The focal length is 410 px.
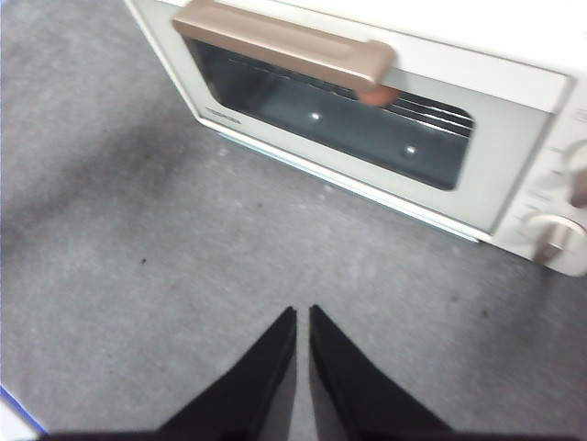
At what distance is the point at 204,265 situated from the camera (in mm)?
382

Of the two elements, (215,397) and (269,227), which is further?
(269,227)

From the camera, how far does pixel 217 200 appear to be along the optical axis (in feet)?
1.35

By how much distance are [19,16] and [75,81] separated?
0.687 feet

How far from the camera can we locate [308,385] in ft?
1.05

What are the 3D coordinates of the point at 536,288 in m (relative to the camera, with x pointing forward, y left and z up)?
(0.326, -0.184, -0.055)

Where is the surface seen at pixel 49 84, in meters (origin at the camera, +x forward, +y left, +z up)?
(0.533, 0.323, 0.172)

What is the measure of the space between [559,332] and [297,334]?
19.8cm

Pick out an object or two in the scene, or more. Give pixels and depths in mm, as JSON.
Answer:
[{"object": "oven", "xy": [514, 156], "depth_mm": 234}]

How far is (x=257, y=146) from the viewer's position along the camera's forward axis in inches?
16.13

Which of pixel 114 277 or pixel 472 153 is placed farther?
pixel 114 277

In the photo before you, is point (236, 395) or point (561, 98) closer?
point (236, 395)

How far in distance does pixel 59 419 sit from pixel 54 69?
0.43m

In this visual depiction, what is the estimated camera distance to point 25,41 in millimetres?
586

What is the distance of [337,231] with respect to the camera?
0.38 metres

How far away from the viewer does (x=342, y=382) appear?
79 mm

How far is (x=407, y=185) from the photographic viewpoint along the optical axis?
0.32 m

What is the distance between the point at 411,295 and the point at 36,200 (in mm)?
401
